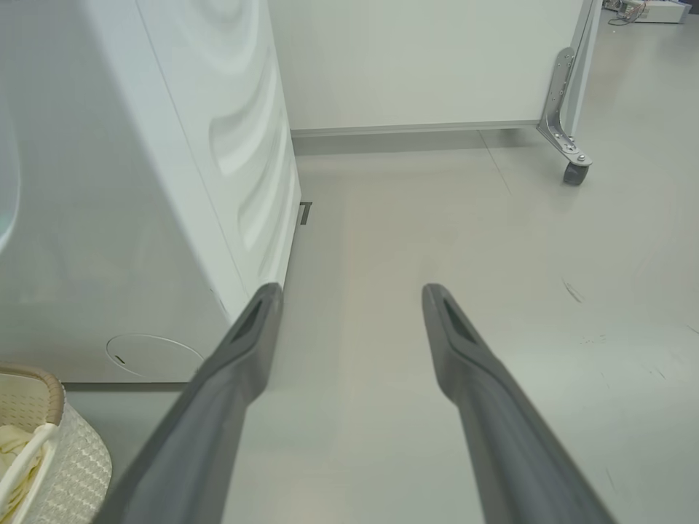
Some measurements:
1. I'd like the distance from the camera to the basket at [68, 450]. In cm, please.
29.0
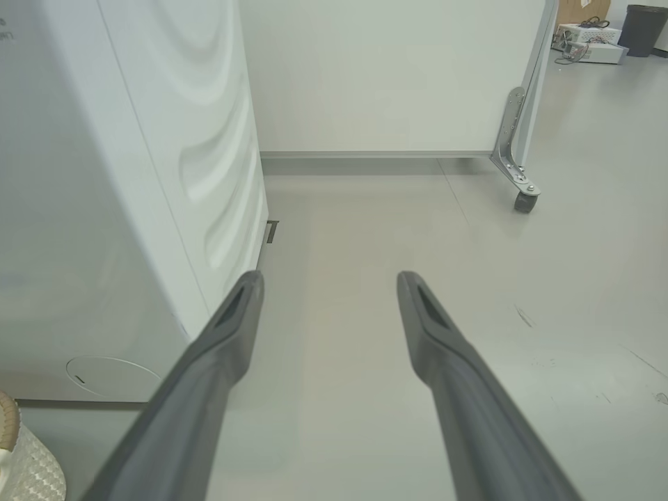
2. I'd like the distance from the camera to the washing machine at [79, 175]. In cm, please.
20.9
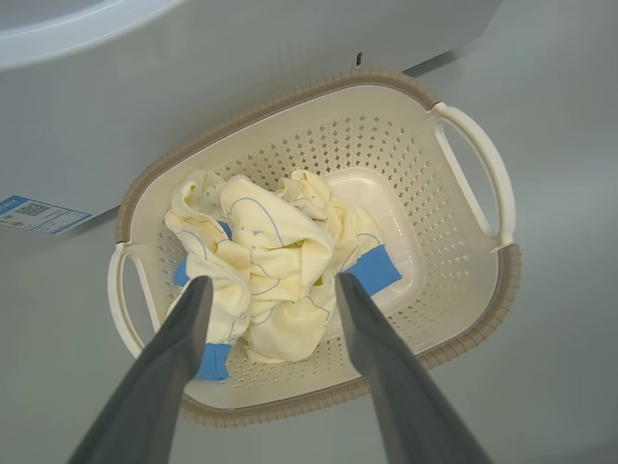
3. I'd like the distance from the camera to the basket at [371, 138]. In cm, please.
32.9
